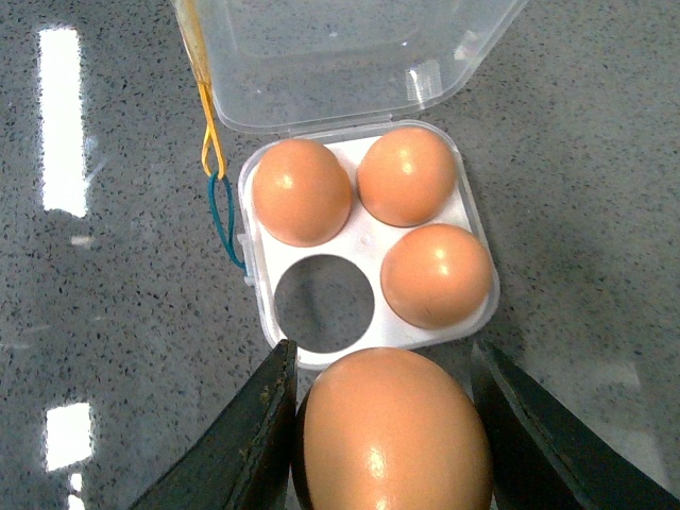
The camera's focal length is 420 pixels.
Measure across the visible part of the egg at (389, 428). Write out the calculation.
Real size ≈ 3.7 cm
Edges: (296, 428), (482, 428)
Size in pixels = 482 - 296 = 186 px
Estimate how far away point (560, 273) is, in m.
0.221
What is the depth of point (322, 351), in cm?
19.7
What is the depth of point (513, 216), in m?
0.228
